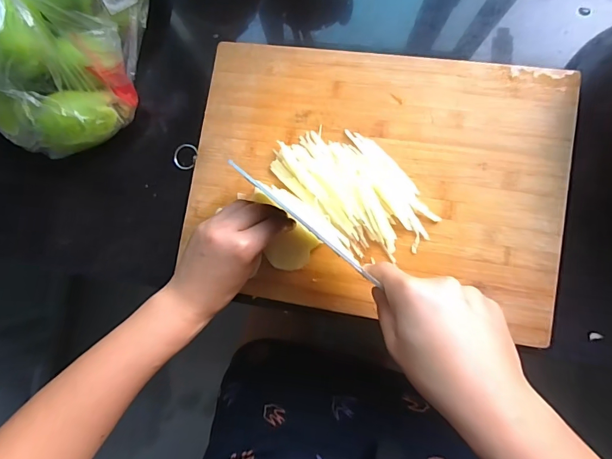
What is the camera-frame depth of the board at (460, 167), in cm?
41.9
